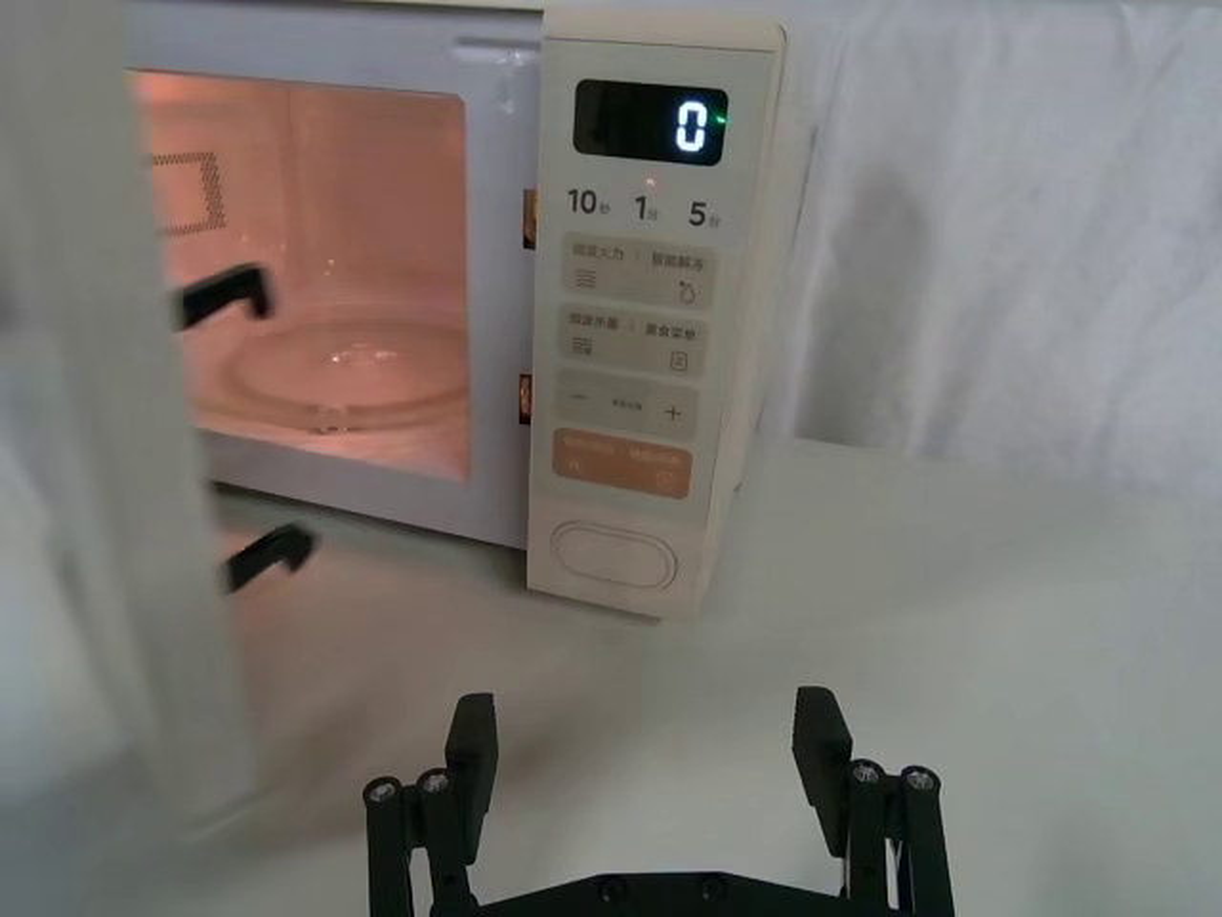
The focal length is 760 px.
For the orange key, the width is 2.3 centimetres.
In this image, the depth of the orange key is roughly 31.3 centimetres.
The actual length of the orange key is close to 5.9 centimetres.
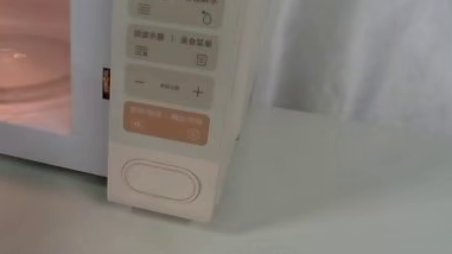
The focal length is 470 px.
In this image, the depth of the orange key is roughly 31.5 centimetres.
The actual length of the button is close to 5.7 centimetres.
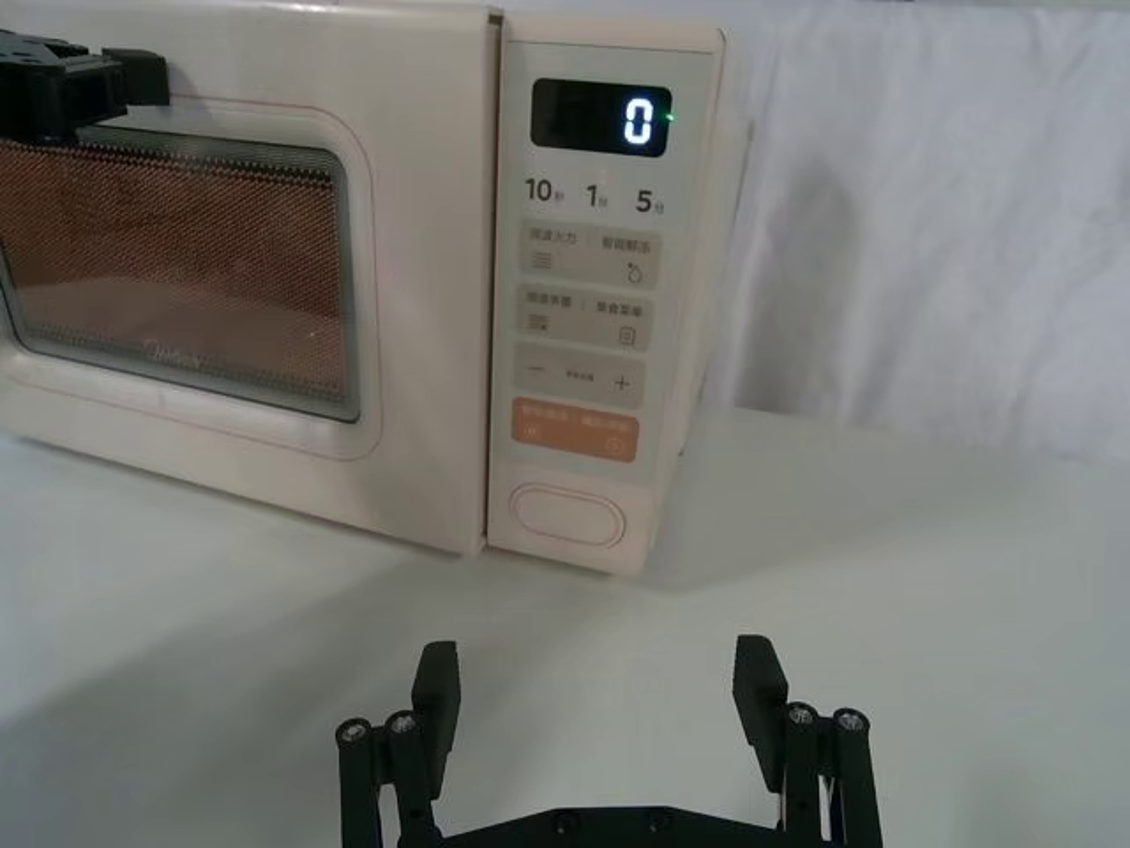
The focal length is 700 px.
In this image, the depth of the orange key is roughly 31.5 centimetres.
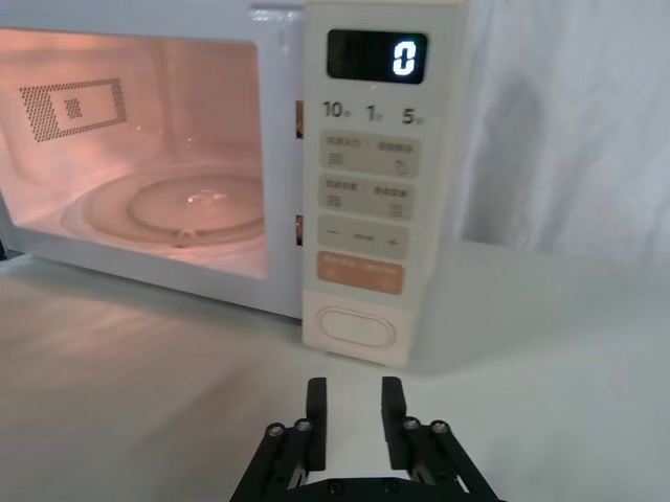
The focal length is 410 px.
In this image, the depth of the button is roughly 29.5 centimetres.
